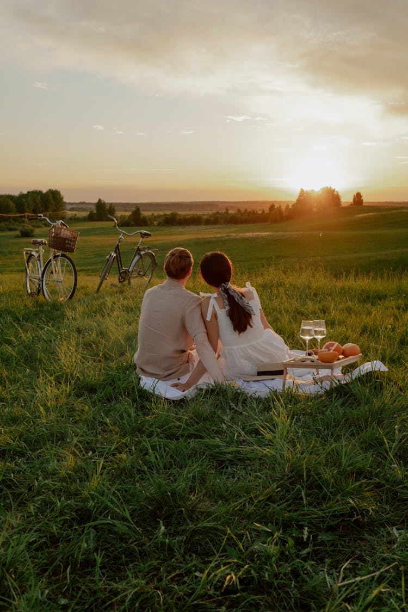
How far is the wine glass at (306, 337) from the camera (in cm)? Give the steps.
Edge pixels: (306, 320), (306, 355)
True span ≈ 32.8 cm
Span in pixels = 355 - 320 = 35 px
Focal length ≈ 500 px
Distance from the camera = focal length * true span / span in pixels = 500 * 32.8 / 35 = 468.6 cm
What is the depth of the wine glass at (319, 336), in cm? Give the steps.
Edge pixels: (316, 320), (319, 350)
True span ≈ 28.2 cm
Span in pixels = sqrt((319 - 316)^2 + (350 - 320)^2) = 30 px
Distance from the camera = focal length * true span / span in pixels = 500 * 28.2 / 30 = 470.0 cm
